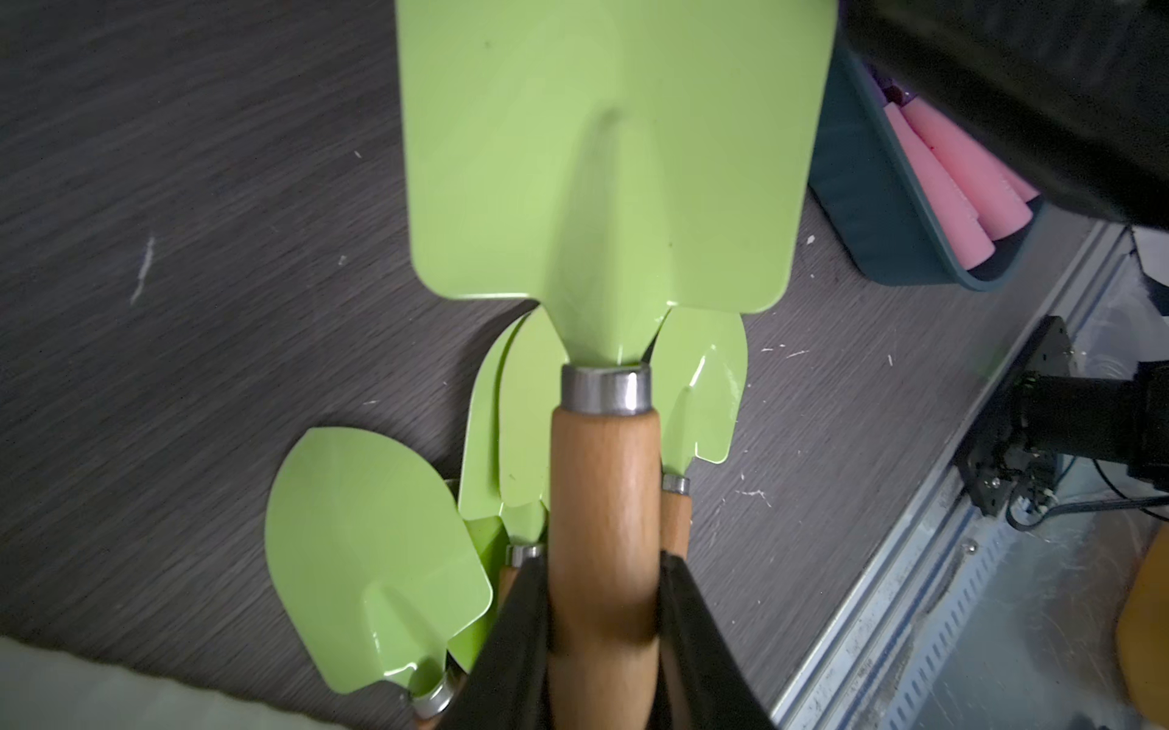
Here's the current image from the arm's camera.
the glossy lime-green shovel at x=379, y=579 measured length (centimeters): 11
